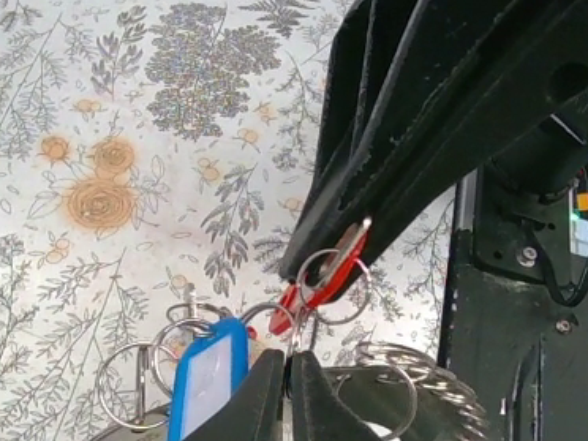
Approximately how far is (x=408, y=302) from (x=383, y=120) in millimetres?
277

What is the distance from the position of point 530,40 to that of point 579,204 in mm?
406

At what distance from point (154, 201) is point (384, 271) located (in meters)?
0.161

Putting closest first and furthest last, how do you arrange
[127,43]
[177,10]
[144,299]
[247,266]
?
[144,299], [247,266], [127,43], [177,10]

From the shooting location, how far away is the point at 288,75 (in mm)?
509

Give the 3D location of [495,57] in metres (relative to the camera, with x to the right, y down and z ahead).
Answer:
(0.042, -0.034, 0.132)

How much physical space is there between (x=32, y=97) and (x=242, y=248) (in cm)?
19.2

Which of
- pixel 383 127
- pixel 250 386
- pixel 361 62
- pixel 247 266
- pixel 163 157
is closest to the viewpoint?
pixel 250 386

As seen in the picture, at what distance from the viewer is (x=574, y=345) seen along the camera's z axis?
15.64 inches

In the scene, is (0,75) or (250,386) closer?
(250,386)

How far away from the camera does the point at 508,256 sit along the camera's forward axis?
425 mm

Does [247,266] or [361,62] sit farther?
[247,266]

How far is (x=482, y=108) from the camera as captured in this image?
13.6cm

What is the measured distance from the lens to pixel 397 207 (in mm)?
147

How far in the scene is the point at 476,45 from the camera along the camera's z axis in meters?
0.130

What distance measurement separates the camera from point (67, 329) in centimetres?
34.9

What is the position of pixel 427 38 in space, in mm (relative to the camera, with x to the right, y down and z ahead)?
(28, -37, 131)

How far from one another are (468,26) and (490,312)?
308mm

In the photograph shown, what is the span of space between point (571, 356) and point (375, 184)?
1.018 ft

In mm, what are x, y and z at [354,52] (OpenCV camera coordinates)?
(18, -48, 183)

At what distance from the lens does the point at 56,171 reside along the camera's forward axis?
1.357 feet

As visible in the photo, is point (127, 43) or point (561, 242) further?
point (127, 43)

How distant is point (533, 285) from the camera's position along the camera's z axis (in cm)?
42.1
